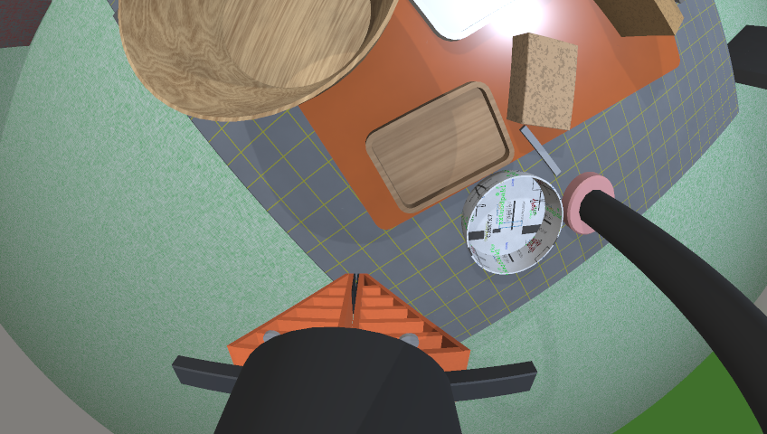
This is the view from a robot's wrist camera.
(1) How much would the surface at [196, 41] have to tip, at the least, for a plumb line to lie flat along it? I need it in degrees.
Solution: 7
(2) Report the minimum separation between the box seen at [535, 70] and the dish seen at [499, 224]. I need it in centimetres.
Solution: 5.7
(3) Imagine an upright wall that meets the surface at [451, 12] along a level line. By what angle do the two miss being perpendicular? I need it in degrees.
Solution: 0
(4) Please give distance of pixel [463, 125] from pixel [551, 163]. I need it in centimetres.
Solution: 13.1
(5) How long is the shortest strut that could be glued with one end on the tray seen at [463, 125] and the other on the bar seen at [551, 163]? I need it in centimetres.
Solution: 2.2
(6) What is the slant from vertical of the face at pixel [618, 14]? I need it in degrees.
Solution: 0
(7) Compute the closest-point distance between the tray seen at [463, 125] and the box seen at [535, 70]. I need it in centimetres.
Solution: 1.1
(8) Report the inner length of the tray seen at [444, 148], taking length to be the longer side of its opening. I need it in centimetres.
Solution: 13.8
